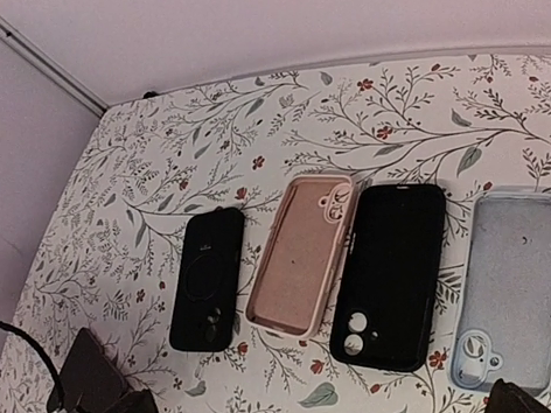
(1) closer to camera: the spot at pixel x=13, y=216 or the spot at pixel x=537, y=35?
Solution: the spot at pixel x=537, y=35
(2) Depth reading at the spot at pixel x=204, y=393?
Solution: 34.4 cm
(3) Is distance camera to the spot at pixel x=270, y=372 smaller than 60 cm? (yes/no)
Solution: yes
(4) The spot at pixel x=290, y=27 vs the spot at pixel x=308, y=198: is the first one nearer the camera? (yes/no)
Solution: no
